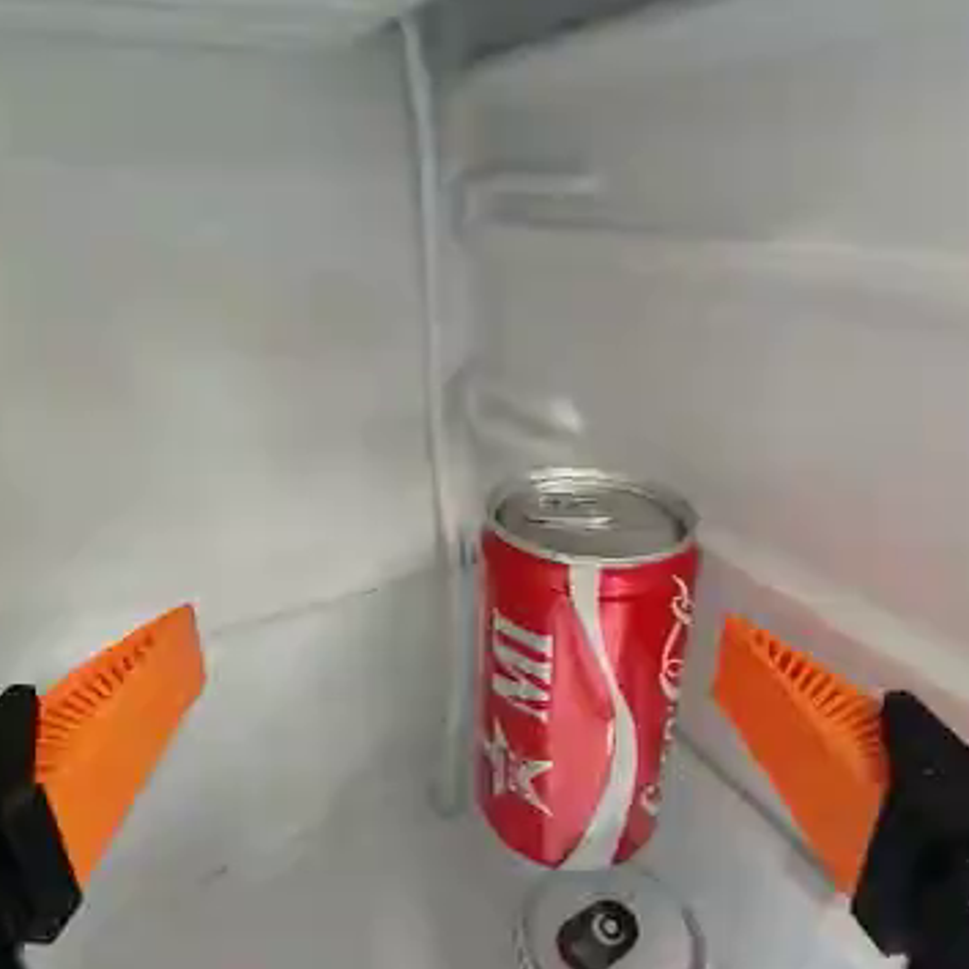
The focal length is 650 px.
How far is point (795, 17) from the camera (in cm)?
14.8
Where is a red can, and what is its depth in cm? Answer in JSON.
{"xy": [589, 551], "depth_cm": 15.6}
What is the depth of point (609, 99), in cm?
20.4
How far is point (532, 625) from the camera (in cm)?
16.2
